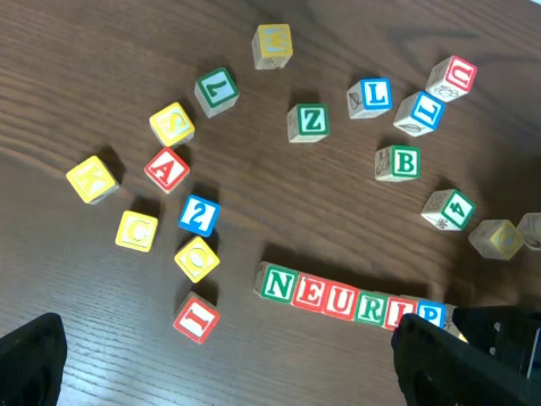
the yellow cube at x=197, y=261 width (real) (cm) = 3.0
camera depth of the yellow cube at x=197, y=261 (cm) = 32.0
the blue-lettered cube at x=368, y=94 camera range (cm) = 35.0
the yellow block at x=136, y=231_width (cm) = 3.0
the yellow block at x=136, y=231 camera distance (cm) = 31.4
